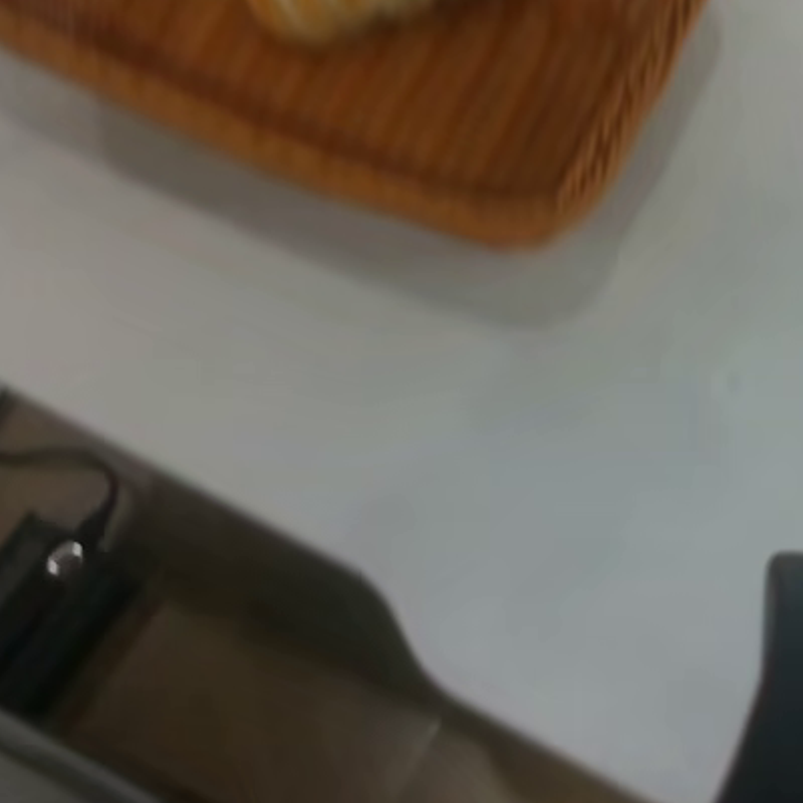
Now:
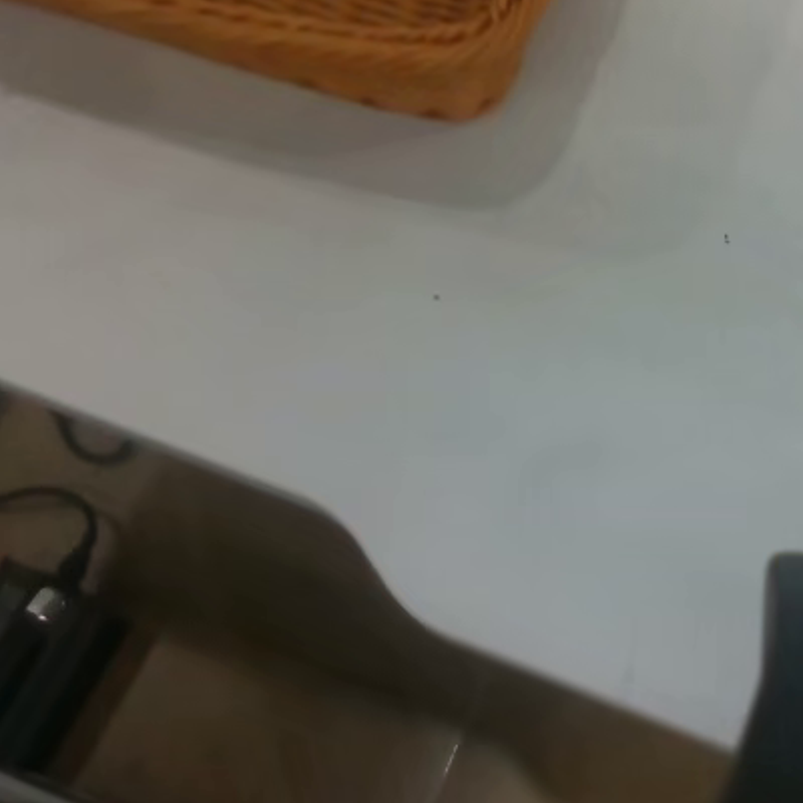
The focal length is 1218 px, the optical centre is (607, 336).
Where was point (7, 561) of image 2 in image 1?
[31, 514]
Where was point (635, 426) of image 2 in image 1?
[635, 539]
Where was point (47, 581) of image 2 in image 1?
[66, 538]
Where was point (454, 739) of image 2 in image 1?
[433, 723]
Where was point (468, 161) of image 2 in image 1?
[518, 289]
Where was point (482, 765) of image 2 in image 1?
[459, 752]
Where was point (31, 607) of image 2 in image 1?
[49, 561]
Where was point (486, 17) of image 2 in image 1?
[552, 208]
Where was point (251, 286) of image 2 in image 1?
[325, 382]
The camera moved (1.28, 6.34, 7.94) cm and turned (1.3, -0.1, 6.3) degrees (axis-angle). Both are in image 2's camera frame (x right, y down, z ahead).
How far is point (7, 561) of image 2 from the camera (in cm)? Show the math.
In image 1: (31, 514)
Lens distortion: small
Corrected for the turn = (31, 514) rotated by (-1.3, 0.1, -6.3) degrees = (56, 604)
Parallax in x = 56 - 7 = 49 px
Pixels from centre = 56 - 607 = -551 px
Depth = (focal length × move right - pixels from centre × move ahead) / parallax = (1218 × 1.28 - (-551) × 7.94) / 49 = (1559.04 - (-4374.94)) / 49 = 5933.98 / 49 = 121.1 cm
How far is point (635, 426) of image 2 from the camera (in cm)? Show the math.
In image 1: (635, 539)
Lens distortion: small
Corrected for the turn = (635, 539) rotated by (-1.3, 0.1, -6.3) degrees = (661, 563)
Parallax in y = 563 - 426 = 137 px
Pixels from centre = 563 - 336 = 227 px
Depth = (focal length × move down - pixels from centre × move ahead) / parallax = (1218 × 6.34 - 227 × 7.94) / 137 = (7722.12 - 1802.38) / 137 = 5919.74 / 137 = 43.2 cm
